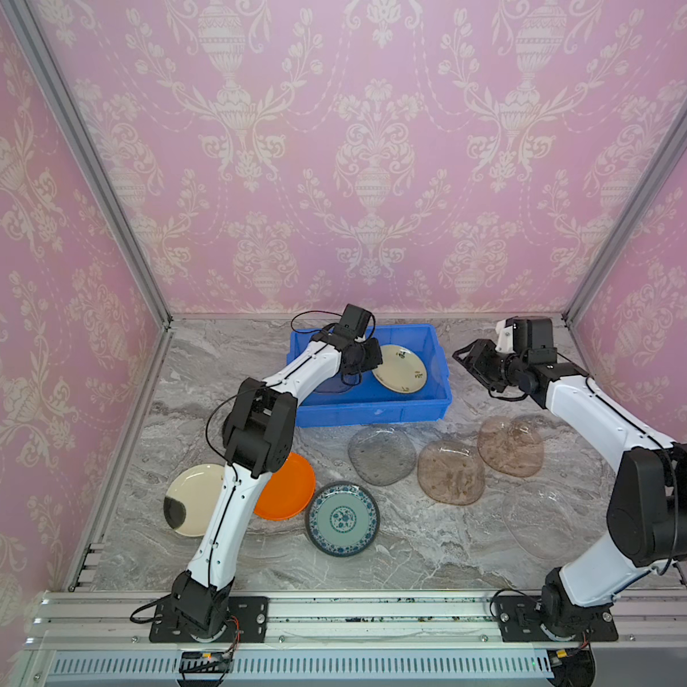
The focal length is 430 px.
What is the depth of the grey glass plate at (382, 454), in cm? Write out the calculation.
Endpoints: (359, 477), (404, 431)
True span ~ 15.0 cm
Span in pixels = sqrt((404 - 359)**2 + (477 - 431)**2) = 64 px
Distance from the camera = focal length * true span / span in pixels = 430 * 15.0 / 64 = 100.8 cm
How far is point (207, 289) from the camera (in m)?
1.206
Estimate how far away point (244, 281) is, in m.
1.180
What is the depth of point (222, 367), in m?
1.126
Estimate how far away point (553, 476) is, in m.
0.929
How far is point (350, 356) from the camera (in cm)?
83.8
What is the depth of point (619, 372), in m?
1.089
